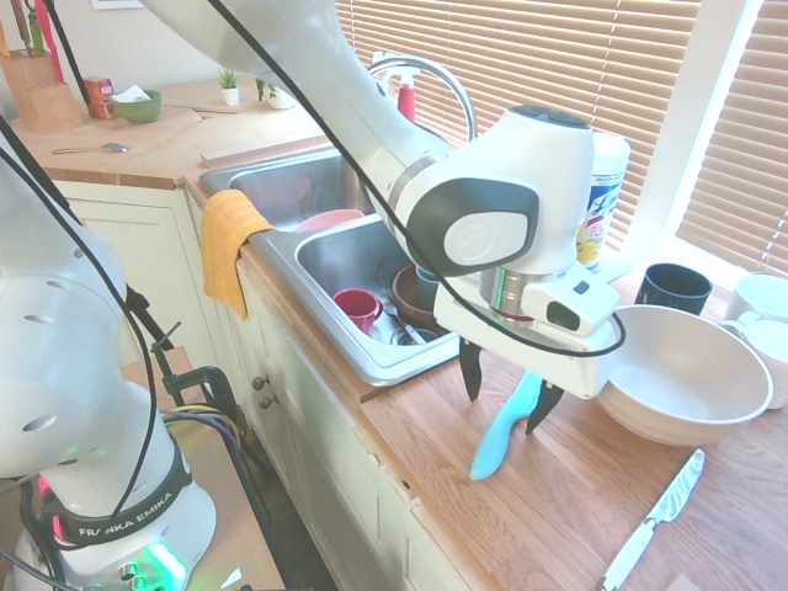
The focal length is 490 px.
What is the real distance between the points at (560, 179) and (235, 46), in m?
0.25
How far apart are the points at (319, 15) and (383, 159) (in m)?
0.16
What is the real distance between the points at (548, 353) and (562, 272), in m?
0.09
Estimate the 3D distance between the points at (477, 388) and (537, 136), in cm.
33.0
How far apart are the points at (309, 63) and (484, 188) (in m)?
0.16
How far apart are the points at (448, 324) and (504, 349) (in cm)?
7.4
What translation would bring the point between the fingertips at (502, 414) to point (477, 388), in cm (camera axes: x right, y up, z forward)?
-2.8, 2.8, 1.7
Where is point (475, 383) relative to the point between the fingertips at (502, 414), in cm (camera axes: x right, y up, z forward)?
-3.1, 3.5, 0.8
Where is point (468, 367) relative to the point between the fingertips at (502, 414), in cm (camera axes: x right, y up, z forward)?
-4.2, 5.7, -0.7
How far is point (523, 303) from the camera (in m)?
0.44
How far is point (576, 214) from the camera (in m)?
0.41
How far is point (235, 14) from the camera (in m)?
0.26
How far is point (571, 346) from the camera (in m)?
0.46
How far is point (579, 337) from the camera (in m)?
0.43
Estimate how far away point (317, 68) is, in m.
0.37
